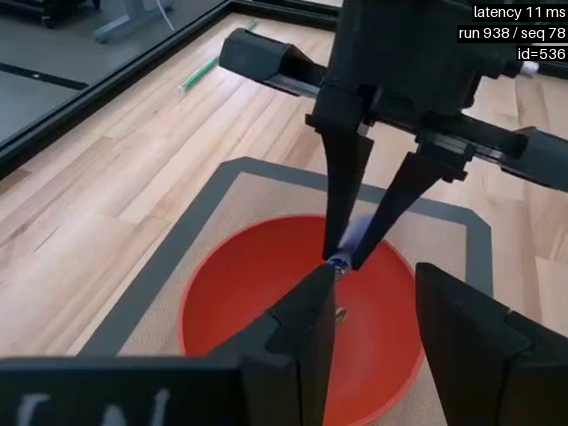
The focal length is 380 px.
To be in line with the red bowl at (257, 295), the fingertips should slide 76 mm left.
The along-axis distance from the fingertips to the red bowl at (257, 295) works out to 158 mm.
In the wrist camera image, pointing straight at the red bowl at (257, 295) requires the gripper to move down.
